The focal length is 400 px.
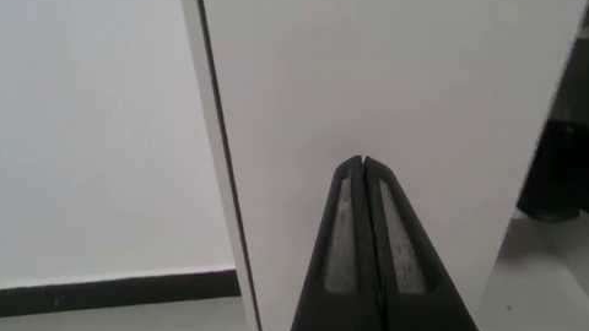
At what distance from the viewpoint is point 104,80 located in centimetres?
48.1

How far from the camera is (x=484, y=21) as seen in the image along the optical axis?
21.3cm

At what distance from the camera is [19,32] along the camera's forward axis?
45.3 cm

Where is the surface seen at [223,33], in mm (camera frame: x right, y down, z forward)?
(-34, -65, 207)

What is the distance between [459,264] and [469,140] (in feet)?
0.416

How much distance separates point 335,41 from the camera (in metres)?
0.214

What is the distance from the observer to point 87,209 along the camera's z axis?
58.0 cm

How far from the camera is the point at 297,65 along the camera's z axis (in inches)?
8.63

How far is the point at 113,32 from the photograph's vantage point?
1.488 ft

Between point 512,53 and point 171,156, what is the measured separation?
426mm

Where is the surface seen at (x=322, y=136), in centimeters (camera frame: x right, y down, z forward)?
(1.7, -1.7, 24.5)

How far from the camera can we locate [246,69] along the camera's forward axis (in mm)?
218

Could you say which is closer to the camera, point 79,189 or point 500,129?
point 500,129

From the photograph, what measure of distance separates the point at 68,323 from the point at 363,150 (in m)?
0.634

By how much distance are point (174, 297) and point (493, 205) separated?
21.44 inches

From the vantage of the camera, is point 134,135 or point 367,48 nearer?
point 367,48

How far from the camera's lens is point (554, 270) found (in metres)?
0.543

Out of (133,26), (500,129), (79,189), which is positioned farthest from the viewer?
(79,189)

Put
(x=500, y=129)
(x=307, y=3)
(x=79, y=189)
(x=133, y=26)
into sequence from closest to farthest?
(x=307, y=3) → (x=500, y=129) → (x=133, y=26) → (x=79, y=189)

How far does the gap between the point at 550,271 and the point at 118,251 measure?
636 millimetres

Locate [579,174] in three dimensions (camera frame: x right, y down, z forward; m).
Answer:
(0.307, 0.009, 0.409)

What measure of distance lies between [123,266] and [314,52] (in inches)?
21.66

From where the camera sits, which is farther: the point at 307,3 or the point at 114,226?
the point at 114,226
